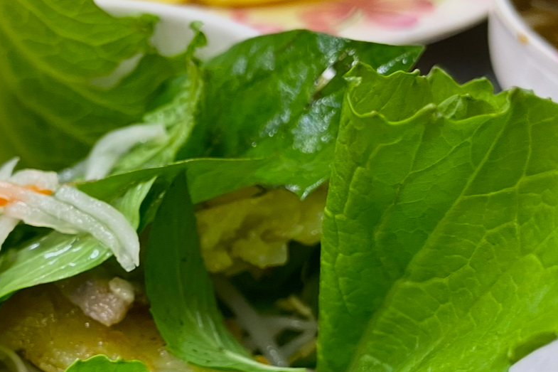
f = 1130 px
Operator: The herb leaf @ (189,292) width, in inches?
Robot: 0.5 in
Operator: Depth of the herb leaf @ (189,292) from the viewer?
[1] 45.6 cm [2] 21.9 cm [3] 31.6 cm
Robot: [2] 21.9 cm
